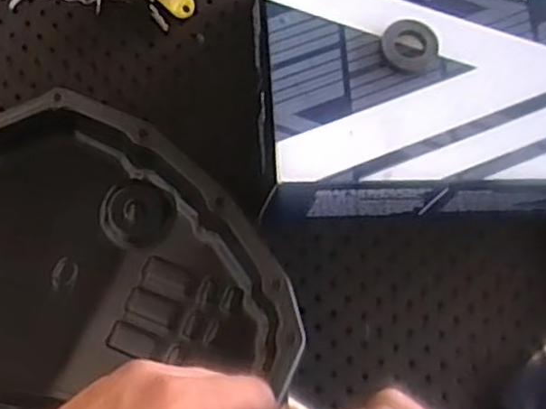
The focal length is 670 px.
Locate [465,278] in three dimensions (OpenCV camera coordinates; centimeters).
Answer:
(13.8, 5.5, 51.4)

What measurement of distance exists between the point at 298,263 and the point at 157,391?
0.802 ft

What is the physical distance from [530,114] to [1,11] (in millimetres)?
400

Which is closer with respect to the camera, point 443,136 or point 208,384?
point 208,384

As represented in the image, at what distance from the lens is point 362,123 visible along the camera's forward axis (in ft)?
1.495

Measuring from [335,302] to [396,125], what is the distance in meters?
0.131

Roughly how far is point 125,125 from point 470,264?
273 mm

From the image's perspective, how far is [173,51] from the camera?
1.787 feet

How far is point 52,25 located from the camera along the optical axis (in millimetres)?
534

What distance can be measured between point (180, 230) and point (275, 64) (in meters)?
0.131

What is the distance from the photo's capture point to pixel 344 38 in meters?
0.474

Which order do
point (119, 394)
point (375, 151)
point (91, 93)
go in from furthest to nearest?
point (91, 93) > point (375, 151) > point (119, 394)

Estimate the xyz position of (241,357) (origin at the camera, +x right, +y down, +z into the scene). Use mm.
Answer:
(-22, 101, 436)

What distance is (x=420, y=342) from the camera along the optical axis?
0.492 meters

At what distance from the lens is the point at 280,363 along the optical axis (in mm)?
418

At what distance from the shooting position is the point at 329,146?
0.445m

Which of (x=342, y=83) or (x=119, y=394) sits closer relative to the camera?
(x=119, y=394)

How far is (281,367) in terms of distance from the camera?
0.417m

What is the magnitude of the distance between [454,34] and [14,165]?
0.323 meters

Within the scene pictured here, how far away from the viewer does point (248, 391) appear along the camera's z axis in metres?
0.293

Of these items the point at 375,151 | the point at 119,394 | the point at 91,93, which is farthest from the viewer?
the point at 91,93

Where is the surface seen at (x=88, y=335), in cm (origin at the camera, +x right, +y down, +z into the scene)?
(-12.9, 9.1, 45.2)
